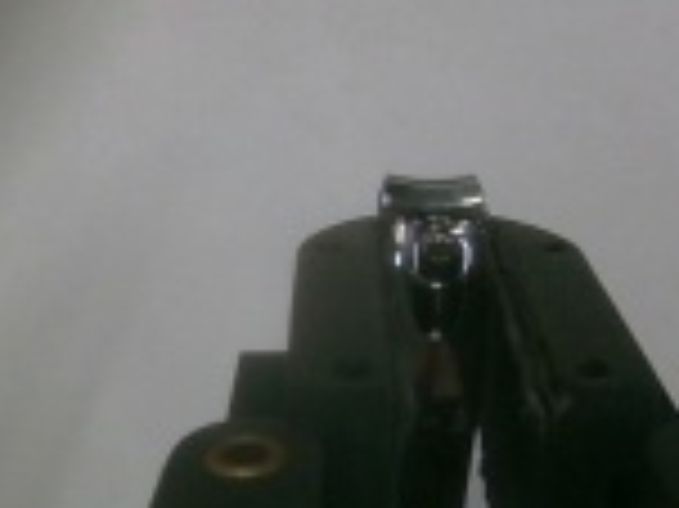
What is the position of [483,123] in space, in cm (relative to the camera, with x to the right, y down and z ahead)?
(3.2, -2.9, 21.5)

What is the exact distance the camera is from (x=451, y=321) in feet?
0.313

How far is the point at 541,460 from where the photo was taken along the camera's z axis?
0.075 m

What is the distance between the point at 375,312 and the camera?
86 mm

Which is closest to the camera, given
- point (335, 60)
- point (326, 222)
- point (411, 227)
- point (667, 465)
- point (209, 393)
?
point (667, 465)

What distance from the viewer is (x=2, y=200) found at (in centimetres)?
19.5

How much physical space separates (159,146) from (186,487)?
14.4 centimetres

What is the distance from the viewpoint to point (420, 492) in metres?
0.091

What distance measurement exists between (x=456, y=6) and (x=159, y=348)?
11.0 centimetres

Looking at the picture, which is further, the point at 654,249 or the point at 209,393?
the point at 654,249

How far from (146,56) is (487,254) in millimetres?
140

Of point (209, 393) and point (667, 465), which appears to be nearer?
point (667, 465)

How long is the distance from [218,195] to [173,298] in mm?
25

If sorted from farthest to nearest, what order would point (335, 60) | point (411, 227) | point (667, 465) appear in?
point (335, 60) > point (411, 227) > point (667, 465)

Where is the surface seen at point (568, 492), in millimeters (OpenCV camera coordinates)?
(18, 18, 75)

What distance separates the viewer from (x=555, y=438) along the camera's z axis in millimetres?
75

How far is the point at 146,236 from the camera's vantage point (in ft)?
0.636

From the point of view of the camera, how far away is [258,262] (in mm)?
193

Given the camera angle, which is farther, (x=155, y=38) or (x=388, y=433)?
(x=155, y=38)

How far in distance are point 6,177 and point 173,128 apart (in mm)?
35

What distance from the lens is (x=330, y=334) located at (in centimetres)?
8.4

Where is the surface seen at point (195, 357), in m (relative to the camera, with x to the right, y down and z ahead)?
(-0.027, 0.019, 0.182)

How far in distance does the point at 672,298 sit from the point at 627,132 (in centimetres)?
4.1
